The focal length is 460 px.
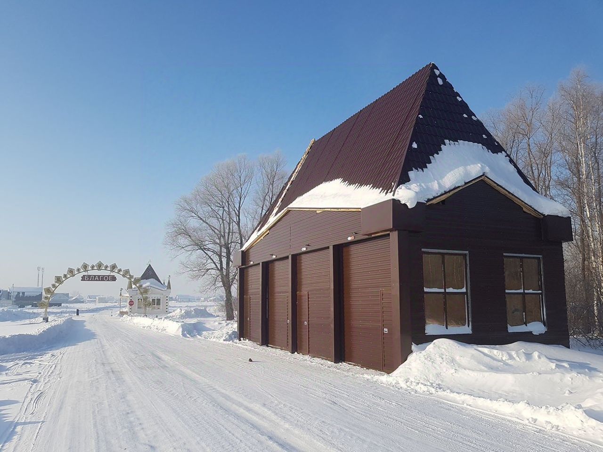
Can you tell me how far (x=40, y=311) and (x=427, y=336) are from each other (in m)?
79.9

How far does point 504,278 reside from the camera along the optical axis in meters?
13.6

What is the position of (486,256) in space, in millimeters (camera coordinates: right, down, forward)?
(5389, 899, 13469)

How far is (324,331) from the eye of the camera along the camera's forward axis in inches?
626

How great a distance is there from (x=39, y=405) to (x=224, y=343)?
46.7ft

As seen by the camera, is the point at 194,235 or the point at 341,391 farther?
the point at 194,235

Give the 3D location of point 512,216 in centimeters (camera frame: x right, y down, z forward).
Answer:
(644, -28, 1409)

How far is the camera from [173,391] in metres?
9.68

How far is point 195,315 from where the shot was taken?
5431 cm

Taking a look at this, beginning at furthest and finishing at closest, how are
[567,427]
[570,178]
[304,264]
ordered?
1. [570,178]
2. [304,264]
3. [567,427]

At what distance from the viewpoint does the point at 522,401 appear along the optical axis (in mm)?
7465

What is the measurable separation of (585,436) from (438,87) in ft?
40.4

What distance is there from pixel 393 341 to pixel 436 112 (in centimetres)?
764

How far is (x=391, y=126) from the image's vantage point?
15961 millimetres

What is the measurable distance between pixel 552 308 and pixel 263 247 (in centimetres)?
1223

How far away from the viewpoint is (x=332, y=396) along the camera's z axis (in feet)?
29.6

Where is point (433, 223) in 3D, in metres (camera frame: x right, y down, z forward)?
(3.66, -0.06, 12.81)

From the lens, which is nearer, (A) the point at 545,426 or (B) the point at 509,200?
(A) the point at 545,426

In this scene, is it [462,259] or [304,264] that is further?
[304,264]

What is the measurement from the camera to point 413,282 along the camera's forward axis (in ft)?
39.9

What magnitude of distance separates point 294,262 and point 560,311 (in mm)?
9347

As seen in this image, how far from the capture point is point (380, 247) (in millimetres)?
13156

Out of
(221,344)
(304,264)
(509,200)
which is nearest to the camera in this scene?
(509,200)
